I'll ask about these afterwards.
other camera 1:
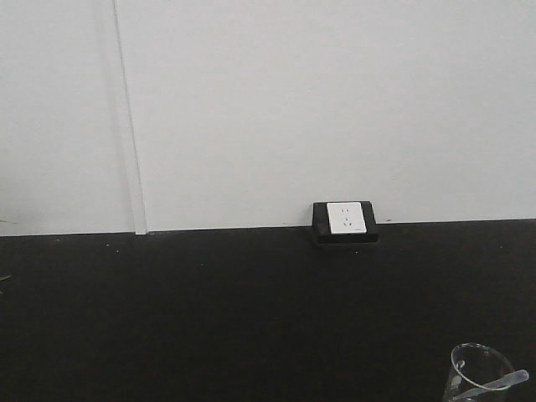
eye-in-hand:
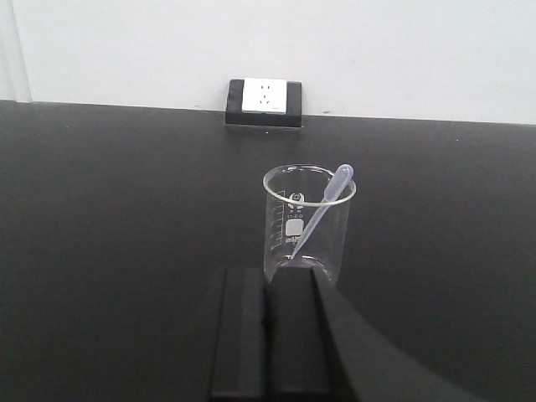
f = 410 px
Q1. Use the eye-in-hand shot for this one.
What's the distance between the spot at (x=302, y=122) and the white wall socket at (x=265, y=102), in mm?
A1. 83

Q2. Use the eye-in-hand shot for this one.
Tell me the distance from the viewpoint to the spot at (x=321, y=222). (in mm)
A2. 314

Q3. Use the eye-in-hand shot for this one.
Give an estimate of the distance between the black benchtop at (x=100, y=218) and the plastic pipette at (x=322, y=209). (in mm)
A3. 271

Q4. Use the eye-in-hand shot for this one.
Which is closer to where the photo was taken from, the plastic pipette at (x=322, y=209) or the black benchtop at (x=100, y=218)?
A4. plastic pipette

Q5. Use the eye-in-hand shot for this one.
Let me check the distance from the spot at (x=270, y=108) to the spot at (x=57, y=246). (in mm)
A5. 478

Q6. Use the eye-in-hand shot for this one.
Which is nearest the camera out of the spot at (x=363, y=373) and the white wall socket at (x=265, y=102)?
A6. spot at (x=363, y=373)

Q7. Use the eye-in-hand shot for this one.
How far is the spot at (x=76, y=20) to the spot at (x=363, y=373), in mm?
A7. 894

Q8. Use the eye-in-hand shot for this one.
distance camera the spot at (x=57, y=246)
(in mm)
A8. 408

